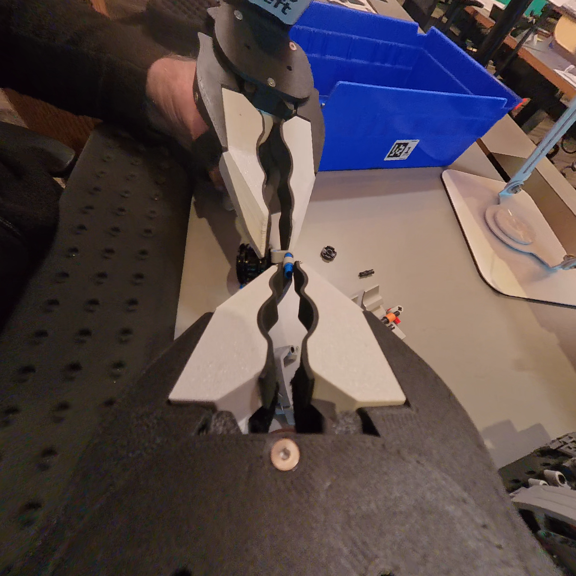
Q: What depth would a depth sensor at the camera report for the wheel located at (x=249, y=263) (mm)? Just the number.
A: 157
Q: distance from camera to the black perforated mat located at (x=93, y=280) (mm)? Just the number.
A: 173
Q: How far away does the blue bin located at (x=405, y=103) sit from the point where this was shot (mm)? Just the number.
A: 259
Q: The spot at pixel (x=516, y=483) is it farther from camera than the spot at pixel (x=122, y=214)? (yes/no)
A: no
